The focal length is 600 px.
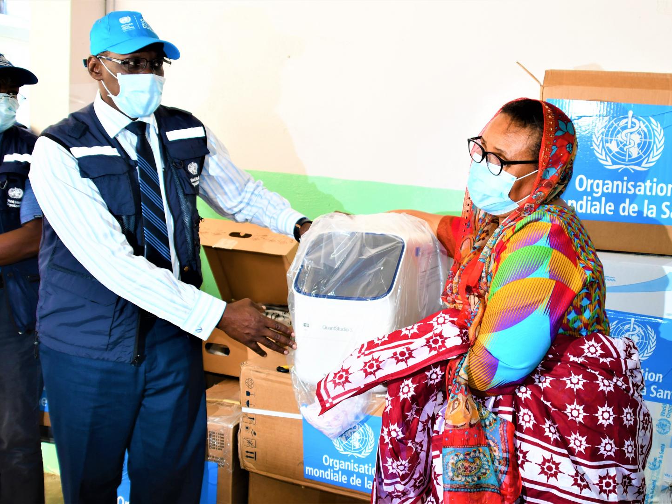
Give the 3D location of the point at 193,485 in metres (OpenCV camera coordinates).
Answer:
(-0.44, 0.71, 1.84)

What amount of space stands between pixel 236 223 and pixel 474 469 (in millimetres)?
1595

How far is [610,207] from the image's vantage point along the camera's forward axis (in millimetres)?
1888

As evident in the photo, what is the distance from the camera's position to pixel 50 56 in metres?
2.88

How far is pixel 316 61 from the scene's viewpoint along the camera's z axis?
2.58 m

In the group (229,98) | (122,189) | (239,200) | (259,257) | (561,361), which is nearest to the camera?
(561,361)

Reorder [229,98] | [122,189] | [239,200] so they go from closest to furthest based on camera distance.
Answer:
[122,189], [239,200], [229,98]

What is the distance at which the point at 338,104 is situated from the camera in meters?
2.57

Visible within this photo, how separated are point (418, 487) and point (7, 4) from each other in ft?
11.3

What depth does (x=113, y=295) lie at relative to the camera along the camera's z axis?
5.23 ft

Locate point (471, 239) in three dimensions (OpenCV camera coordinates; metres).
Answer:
(0.34, -0.03, 1.50)

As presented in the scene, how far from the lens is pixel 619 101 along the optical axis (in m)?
1.85

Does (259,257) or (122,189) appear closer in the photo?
(122,189)

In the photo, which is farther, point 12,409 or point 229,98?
point 229,98

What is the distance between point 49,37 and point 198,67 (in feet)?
2.39

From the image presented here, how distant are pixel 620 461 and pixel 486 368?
1.11 feet

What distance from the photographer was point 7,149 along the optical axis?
2.25 metres

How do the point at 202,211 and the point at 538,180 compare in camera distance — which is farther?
the point at 202,211

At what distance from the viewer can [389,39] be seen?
8.02 ft

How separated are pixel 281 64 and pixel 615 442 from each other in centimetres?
206

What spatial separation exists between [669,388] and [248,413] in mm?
1373

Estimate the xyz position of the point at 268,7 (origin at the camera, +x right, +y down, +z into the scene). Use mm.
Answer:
(-296, -1072, 2636)

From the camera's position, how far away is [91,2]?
2.89 metres
